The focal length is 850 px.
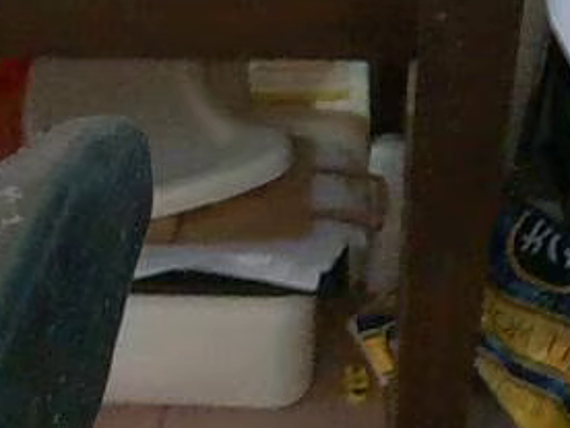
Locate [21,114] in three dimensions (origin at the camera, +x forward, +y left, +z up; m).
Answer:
(1.053, 0.325, 0.125)

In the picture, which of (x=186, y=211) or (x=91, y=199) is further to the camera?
(x=186, y=211)

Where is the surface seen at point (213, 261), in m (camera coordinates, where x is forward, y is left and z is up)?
(0.876, 0.072, -0.046)

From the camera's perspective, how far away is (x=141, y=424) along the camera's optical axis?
40.84 inches

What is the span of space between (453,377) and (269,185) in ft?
1.13

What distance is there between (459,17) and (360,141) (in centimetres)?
55.5

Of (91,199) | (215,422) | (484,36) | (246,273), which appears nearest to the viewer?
(91,199)

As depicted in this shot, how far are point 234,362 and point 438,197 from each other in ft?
1.59

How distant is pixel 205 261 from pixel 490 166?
417 millimetres

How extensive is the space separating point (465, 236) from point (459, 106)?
0.11m

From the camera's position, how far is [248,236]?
34.96 inches

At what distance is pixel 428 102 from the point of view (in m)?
0.50

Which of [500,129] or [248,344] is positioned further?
[248,344]

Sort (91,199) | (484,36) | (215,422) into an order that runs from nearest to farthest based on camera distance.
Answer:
1. (91,199)
2. (484,36)
3. (215,422)

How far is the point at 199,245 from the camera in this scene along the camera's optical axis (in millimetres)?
879

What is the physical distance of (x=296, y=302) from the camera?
2.951ft

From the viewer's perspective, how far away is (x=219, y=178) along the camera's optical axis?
3.015ft

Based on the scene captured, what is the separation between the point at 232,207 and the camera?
3.020 ft

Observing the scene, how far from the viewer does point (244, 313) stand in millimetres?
906

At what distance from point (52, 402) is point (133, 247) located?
0.03 meters

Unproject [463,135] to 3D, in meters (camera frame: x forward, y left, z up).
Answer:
(0.511, -0.110, 0.049)

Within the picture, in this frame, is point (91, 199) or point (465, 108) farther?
point (465, 108)

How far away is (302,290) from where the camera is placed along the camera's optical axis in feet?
2.91
